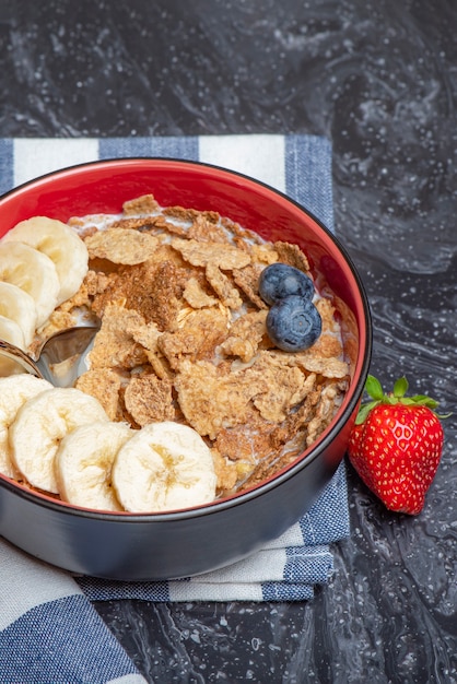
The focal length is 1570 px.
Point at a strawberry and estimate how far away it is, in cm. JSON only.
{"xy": [397, 446], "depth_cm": 49.4}
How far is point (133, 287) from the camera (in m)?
0.514
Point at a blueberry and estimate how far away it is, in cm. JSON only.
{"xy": [283, 283], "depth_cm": 50.5}
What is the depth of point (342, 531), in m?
0.497
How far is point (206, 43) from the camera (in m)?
0.640
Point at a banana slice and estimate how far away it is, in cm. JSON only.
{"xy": [164, 469], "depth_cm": 45.9}
